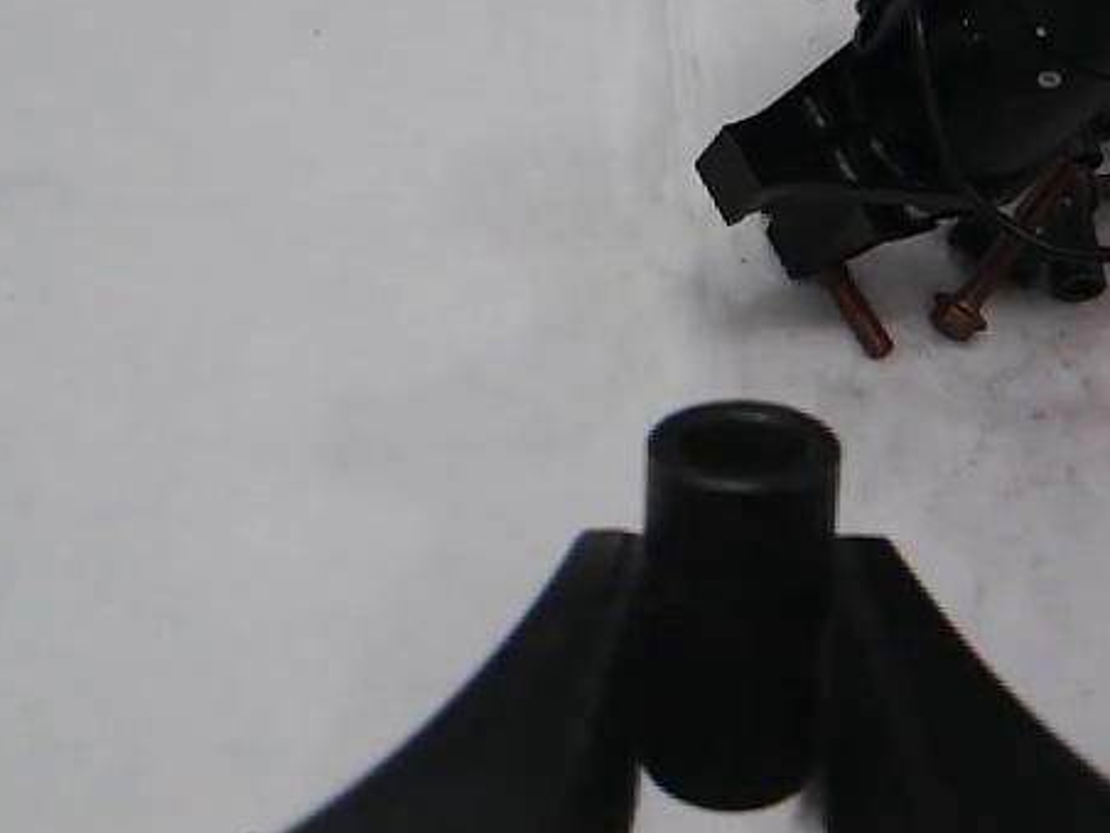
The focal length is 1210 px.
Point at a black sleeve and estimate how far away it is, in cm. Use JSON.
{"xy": [745, 615], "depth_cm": 10.5}
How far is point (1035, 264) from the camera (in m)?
0.425
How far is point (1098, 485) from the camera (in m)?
0.395
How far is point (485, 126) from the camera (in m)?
0.419
